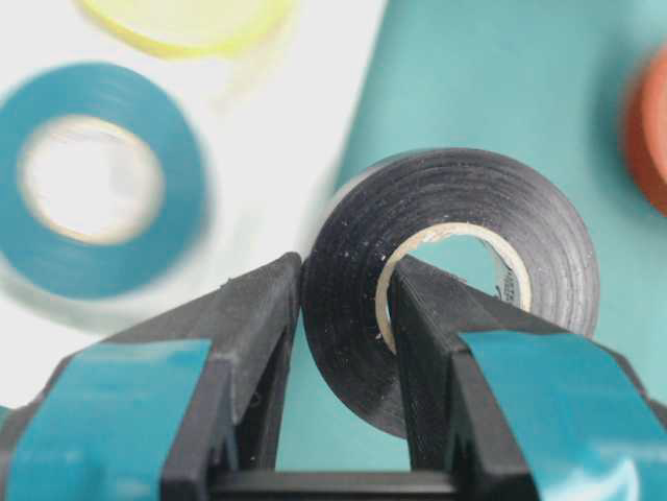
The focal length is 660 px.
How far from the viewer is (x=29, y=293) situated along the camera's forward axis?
8.43 inches

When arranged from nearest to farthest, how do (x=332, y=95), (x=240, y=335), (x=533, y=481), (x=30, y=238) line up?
(x=533, y=481) < (x=240, y=335) < (x=30, y=238) < (x=332, y=95)

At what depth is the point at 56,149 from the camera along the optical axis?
0.683 ft

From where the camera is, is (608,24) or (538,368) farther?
(608,24)

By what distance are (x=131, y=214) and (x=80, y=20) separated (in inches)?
2.69

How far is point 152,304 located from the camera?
22.2 cm

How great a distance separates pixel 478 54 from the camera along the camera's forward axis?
0.24 m

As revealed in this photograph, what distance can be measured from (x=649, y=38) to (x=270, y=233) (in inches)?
6.40

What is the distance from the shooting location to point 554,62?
0.24 m

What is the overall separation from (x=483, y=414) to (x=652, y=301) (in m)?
0.20

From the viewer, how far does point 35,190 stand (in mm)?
200

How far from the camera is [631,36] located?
0.819 feet

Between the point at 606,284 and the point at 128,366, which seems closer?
the point at 128,366

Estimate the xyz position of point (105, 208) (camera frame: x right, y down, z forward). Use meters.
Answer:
(-0.072, -0.012, 0.218)

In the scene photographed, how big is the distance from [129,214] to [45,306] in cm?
4.1

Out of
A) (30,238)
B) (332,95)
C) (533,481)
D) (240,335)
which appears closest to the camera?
(533,481)

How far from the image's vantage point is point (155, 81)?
0.22 metres

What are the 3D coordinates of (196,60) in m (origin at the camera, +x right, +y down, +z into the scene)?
(-0.043, -0.062, 0.223)

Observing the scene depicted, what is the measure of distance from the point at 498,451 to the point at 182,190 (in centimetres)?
15.4

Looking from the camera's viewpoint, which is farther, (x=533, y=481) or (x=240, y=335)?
(x=240, y=335)

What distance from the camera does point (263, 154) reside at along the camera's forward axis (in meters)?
0.23

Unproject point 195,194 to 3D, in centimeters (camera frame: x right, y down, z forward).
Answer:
(-4.0, -1.6, 20.6)
